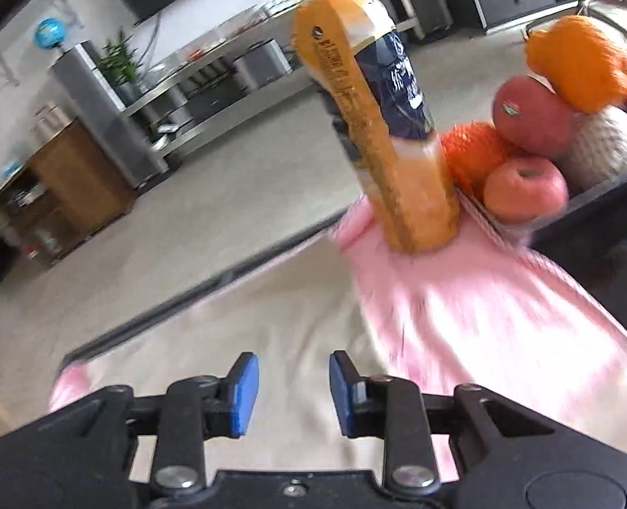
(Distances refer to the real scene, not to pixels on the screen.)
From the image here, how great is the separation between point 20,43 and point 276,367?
8.395ft

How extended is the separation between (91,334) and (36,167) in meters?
1.165

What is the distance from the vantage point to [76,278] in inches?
74.61

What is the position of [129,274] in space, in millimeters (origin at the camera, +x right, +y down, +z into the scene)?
(-788, 82, 1605)

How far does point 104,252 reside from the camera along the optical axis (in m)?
1.942

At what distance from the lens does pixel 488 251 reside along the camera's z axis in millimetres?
360

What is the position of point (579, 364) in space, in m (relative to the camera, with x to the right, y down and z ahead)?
(0.199, 0.079, 0.245)

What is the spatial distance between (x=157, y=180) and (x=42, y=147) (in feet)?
2.386

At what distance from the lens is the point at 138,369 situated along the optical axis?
0.460 metres

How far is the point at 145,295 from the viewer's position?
140.5 cm

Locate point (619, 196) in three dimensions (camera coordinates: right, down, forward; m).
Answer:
(0.301, -0.060, 0.311)

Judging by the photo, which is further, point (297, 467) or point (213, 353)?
point (213, 353)

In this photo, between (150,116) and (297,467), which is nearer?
(297,467)

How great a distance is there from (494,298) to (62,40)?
2438 millimetres

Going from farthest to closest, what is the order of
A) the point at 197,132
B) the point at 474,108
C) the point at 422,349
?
the point at 197,132, the point at 474,108, the point at 422,349

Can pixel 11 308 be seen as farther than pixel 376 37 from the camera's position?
Yes

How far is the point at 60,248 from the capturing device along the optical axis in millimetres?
2208

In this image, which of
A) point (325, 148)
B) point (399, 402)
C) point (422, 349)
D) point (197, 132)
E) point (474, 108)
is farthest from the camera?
point (197, 132)

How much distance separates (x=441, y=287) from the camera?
0.359 m

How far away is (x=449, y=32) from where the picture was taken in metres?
1.976

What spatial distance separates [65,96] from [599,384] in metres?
2.616

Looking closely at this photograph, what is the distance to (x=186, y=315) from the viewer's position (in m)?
0.486

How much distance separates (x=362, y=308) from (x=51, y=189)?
7.392 ft
